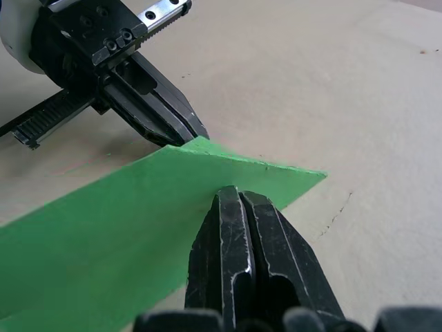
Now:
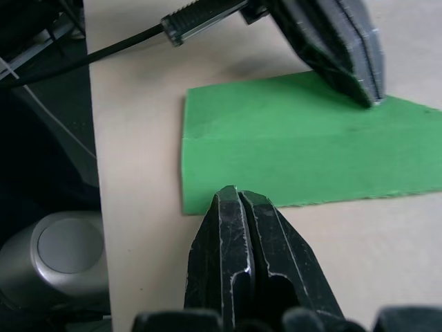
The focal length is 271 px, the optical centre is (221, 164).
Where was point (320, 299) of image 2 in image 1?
on the gripper
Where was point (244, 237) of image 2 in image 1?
on the gripper
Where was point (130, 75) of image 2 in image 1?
out of view
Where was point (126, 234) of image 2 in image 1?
out of view
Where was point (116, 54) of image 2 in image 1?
out of view
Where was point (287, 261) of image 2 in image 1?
on the gripper
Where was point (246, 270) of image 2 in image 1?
on the gripper
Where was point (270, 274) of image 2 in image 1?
on the gripper
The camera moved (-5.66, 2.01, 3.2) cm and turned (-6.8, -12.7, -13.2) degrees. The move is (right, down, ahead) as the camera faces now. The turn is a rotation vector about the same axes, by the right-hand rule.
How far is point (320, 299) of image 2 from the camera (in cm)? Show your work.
Match in image 1: it moves with the camera, so can't triangulate
Estimated depth ≈ 5.5 cm
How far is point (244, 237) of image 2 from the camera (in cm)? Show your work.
Match in image 1: it moves with the camera, so can't triangulate
Estimated depth ≈ 6.6 cm
